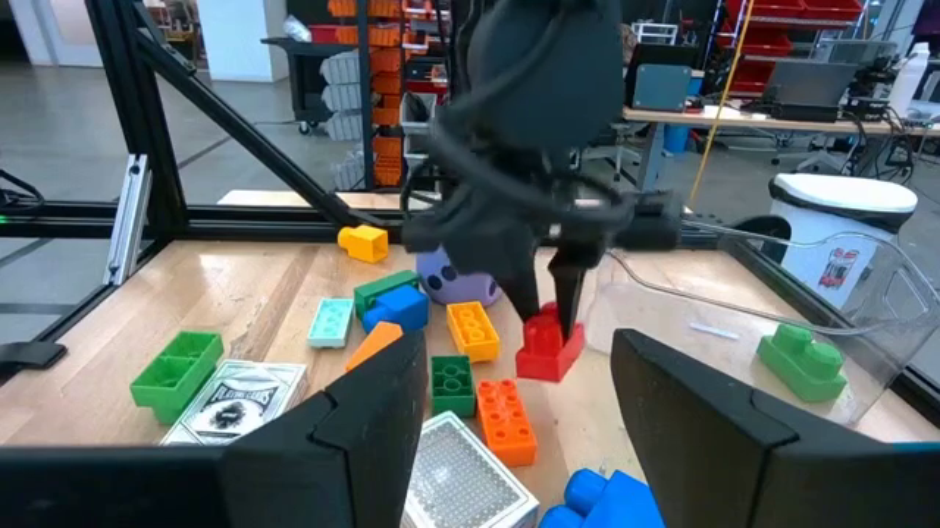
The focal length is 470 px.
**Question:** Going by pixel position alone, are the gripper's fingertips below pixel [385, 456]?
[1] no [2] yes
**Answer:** 1

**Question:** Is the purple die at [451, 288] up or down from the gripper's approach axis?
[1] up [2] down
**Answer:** 2

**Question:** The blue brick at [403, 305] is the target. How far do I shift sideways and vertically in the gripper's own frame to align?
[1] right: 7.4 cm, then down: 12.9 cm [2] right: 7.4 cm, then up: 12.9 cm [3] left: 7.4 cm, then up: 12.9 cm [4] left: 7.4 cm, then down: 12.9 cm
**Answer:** 4

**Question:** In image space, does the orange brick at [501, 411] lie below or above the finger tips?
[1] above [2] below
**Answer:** 2

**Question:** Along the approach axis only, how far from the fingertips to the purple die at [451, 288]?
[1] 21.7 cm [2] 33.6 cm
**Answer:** 2

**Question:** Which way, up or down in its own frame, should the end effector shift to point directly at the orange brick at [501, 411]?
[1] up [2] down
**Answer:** 2

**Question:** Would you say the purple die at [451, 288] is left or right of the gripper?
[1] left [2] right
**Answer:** 1

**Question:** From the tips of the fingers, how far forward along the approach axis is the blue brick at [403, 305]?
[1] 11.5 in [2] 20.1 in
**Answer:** 1

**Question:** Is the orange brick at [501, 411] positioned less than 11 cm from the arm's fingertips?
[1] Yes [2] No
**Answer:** 2

